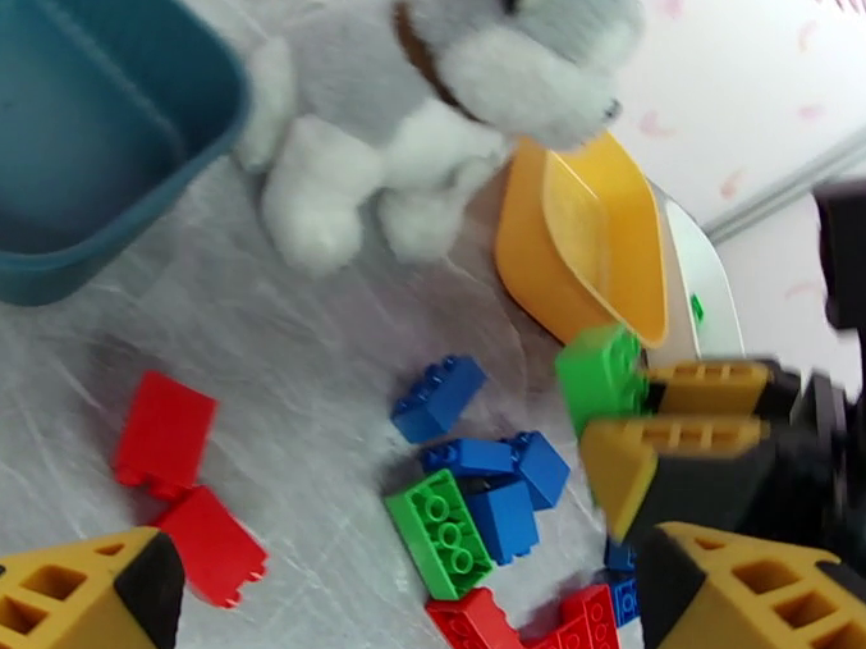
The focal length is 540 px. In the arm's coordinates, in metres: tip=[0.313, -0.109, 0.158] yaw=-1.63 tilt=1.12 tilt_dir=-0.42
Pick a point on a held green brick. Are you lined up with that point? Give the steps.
Held green brick: at (600, 373)
Spot straight below the gripper: (222, 558)
Gap right in the image: about 0.082 m
Gap up in the image: about 0.061 m
Image right, in the arm's axes = (cos(yaw), sin(yaw)) = (cos(-1.63), sin(-1.63)) = (-0.059, -0.998)
Image up, in the arm's axes = (-sin(yaw), cos(yaw)) = (0.998, -0.059)
Move = gap right * image right + gap up * image up = 0.082 * (-0.059, -0.998) + 0.061 * (0.998, -0.059) = (0.056, -0.085) m
Target = tip + move = (0.313, -0.109) + (0.056, -0.085) = (0.369, -0.194) m
Distance to move = sqrt(0.056^2 + (-0.085)^2) = 0.102 m
Lined up (within 0.02 m)? 0.102 >= 0.02, so no
